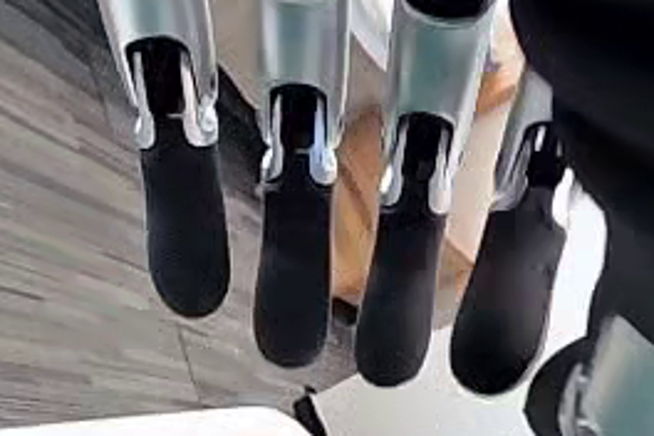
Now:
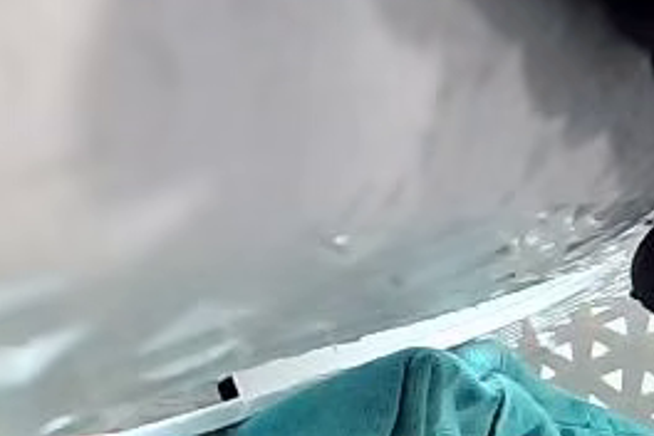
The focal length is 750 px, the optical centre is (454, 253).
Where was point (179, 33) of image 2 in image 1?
out of view
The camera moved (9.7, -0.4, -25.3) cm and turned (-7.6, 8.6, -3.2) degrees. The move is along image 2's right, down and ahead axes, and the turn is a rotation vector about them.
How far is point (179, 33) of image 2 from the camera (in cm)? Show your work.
Same point in image 1: out of view, so can't triangulate
Depth by eye ≈ 4.4 cm
